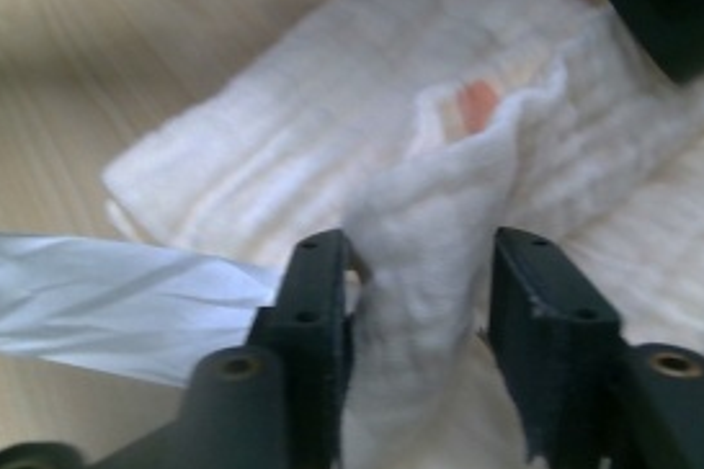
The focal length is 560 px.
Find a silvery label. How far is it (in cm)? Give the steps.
Position in the image: (83, 302)
Edges: (81, 367), (102, 240)
Apparent span = sqrt((102 - 81)^2 + (367 - 240)^2) = 129 px
Real span: about 3.3 cm
Depth = focal length * real span / apparent span = 560 * 3.3 / 129 = 14.3 cm
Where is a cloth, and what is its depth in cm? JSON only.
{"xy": [431, 253], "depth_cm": 9.5}
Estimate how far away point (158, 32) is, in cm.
21.0
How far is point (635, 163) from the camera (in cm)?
12.3
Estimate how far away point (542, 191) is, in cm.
11.2
